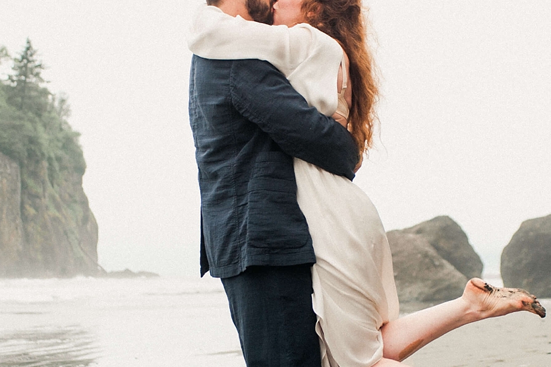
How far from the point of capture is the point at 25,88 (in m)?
57.0

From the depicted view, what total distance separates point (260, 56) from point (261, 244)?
0.54 meters

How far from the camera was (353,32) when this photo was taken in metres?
2.65

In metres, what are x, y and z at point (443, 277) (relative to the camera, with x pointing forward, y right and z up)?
(14.89, 3.03, -1.70)

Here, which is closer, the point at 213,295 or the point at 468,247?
the point at 468,247

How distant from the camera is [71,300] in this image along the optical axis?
19049 millimetres

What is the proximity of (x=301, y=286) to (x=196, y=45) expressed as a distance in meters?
0.77

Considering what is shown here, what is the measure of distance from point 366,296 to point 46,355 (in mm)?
6224

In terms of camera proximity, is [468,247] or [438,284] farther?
[468,247]

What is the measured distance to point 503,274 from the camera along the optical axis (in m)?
17.0

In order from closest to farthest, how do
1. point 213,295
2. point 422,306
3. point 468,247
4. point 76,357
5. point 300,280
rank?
point 300,280 < point 76,357 < point 422,306 < point 468,247 < point 213,295

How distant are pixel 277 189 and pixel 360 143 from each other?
42 centimetres

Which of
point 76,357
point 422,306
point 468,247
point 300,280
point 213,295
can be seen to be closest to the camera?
point 300,280

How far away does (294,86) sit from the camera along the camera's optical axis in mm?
2413

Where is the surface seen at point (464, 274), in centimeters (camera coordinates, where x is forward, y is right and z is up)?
(1753, 403, -193)

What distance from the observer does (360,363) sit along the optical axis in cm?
236

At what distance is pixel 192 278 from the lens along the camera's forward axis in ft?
136

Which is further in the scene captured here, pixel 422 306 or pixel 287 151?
pixel 422 306

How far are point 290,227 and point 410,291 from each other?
507 inches

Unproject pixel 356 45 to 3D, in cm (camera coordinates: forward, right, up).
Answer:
(264, 26, 44)

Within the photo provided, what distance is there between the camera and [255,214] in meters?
2.34

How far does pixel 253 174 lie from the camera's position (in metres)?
2.38

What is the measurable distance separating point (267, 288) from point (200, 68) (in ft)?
2.25
